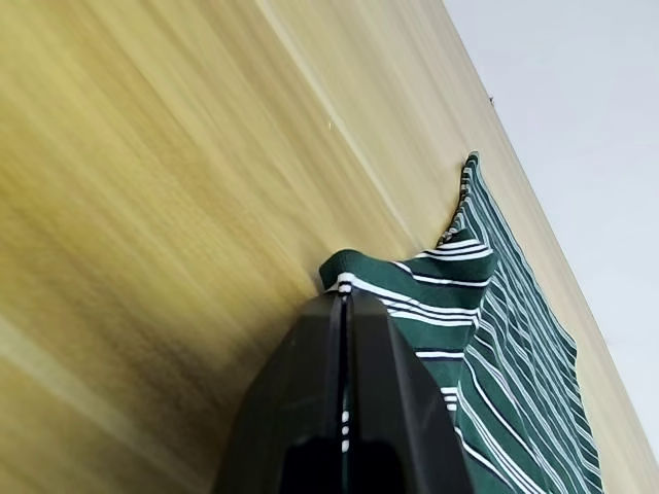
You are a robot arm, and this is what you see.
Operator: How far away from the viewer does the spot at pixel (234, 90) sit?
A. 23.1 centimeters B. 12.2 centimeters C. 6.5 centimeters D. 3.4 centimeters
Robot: B.
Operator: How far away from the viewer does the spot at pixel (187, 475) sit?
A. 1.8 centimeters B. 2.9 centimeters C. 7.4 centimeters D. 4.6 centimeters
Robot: C.
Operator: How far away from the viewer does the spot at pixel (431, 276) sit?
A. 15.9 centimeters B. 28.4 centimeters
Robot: A.
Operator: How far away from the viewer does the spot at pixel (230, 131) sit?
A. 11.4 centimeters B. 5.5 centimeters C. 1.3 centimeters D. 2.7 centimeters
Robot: A.
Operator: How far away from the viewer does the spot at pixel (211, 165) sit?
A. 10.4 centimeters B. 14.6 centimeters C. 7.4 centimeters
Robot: A.
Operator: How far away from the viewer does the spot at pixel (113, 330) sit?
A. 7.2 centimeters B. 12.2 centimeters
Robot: A.
